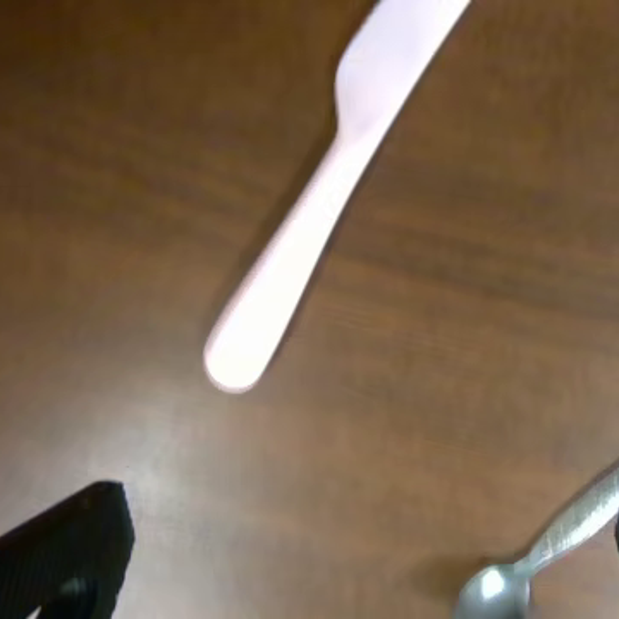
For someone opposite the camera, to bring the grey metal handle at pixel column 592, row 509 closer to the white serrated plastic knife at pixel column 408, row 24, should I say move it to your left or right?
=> right
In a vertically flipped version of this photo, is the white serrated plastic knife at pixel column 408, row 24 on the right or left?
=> right
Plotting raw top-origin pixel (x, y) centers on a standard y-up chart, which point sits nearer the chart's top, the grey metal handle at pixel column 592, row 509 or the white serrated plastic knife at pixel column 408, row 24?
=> the grey metal handle
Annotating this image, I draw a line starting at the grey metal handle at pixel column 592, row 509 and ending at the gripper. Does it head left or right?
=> left
